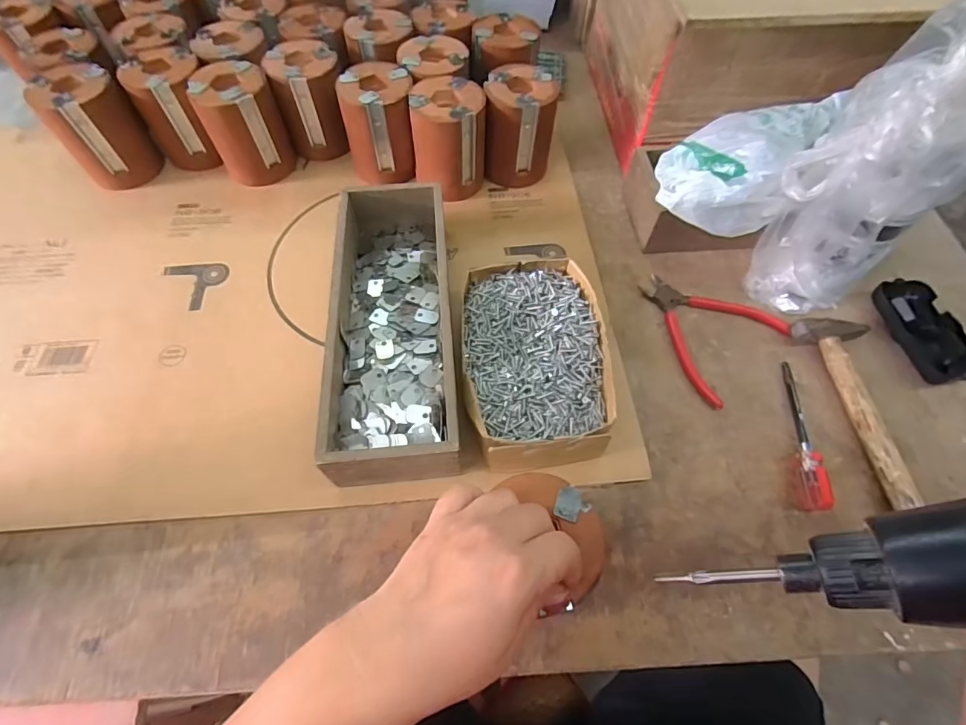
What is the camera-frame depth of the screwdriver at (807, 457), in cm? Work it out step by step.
Edges: (788, 363), (816, 511)
Physical size parallel to the image plane ~ 13.0 cm
Apparent size = sqrt((816 - 788)**2 + (511 - 363)**2) = 151 px
Focal length ~ 470 px
Distance from the camera = focal length * physical size / apparent size = 470 * 13.0 / 151 = 40.5 cm
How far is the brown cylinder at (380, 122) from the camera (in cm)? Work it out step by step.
Edges: (373, 62), (376, 184)
Physical size parallel to the image plane ~ 13.9 cm
Apparent size = sqrt((376 - 373)**2 + (184 - 62)**2) = 122 px
Distance from the camera = focal length * physical size / apparent size = 470 * 13.9 / 122 = 53.5 cm
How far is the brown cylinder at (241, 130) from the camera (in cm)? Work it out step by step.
Edges: (214, 62), (274, 184)
Physical size parallel to the image plane ~ 15.3 cm
Apparent size = sqrt((274 - 214)**2 + (184 - 62)**2) = 136 px
Distance from the camera = focal length * physical size / apparent size = 470 * 15.3 / 136 = 52.9 cm
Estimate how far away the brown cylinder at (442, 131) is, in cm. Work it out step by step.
Edges: (445, 75), (456, 201)
Physical size parallel to the image plane ~ 14.0 cm
Apparent size = sqrt((456 - 445)**2 + (201 - 75)**2) = 126 px
Distance from the camera = focal length * physical size / apparent size = 470 * 14.0 / 126 = 52.2 cm
